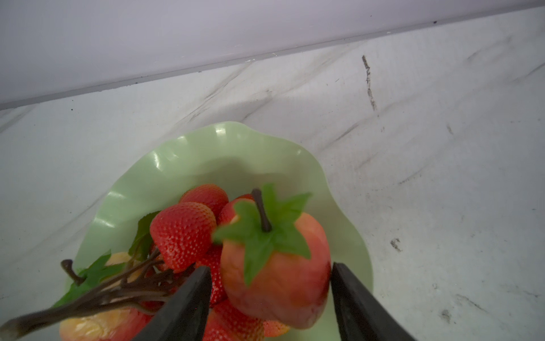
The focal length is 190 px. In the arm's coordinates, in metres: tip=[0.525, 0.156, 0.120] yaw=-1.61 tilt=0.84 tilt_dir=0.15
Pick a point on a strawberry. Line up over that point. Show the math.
Strawberry: at (182, 226)
Going straight down, the gripper lands at: (267, 274)
Gap right in the picture ≈ -0.055 m
Gap up in the picture ≈ 0.023 m
Picture right, in the arm's axes = (cos(yaw), sin(yaw)) = (cos(-1.61), sin(-1.61)) = (-0.039, -0.999)
Picture up, in the arm's axes = (-sin(yaw), cos(yaw)) = (0.999, -0.039)
Move = gap right × picture right + gap up × picture up = -0.055 × (-0.039, -0.999) + 0.023 × (0.999, -0.039) = (0.025, 0.054) m
New position = tip + move = (0.525, 0.156) + (0.025, 0.054) = (0.550, 0.210) m
Distance to move = √(0.025² + 0.054²) = 0.060 m
Lined up before moving (within 0.02 m)? 0.060 ≥ 0.02, so no
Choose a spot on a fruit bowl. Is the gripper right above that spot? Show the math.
Fruit bowl: at (224, 154)
Going straight down, the gripper lands at: (267, 274)
Gap right in the picture ≈ -0.050 m
Gap up in the picture ≈ 0.085 m
Picture right, in the arm's axes = (cos(yaw), sin(yaw)) = (cos(-1.61), sin(-1.61)) = (-0.039, -0.999)
Picture up, in the arm's axes = (-sin(yaw), cos(yaw)) = (0.999, -0.039)
Move = gap right × picture right + gap up × picture up = -0.050 × (-0.039, -0.999) + 0.085 × (0.999, -0.039) = (0.087, 0.047) m
New position = tip + move = (0.525, 0.156) + (0.087, 0.047) = (0.612, 0.203) m
Distance to move = √(0.087² + 0.047²) = 0.099 m
Lined up (within 0.02 m)? 0.099 ≥ 0.02, so no
